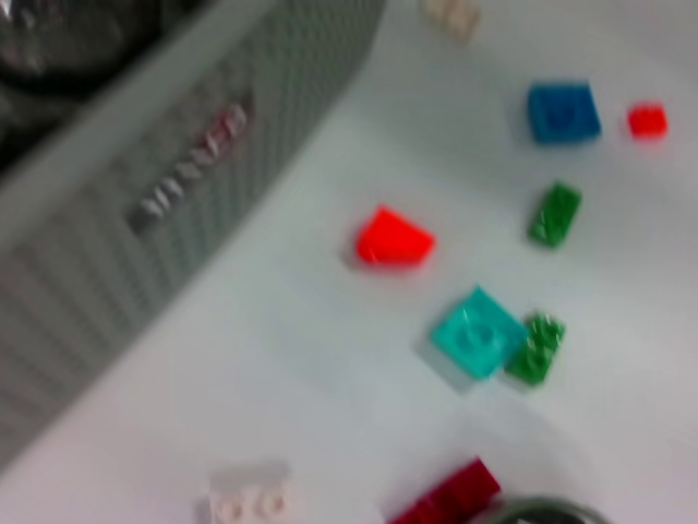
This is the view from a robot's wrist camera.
Tell me if the small red block at column 390, row 240 is wider than 3 inches. (yes/no)
No.
